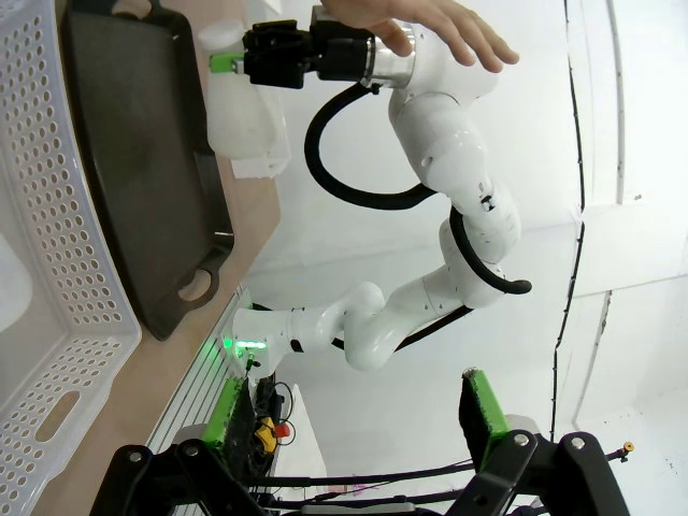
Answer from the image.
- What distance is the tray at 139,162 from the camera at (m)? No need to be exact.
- 0.4 metres
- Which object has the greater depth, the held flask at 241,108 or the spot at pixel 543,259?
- the spot at pixel 543,259
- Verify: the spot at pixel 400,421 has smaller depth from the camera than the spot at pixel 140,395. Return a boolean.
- false
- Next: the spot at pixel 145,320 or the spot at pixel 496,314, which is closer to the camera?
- the spot at pixel 145,320
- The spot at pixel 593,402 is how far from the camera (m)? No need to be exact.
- 2.1 metres
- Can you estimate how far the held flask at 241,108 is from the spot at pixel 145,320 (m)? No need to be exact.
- 0.3 metres
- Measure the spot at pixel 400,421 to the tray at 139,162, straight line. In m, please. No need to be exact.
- 2.2 metres
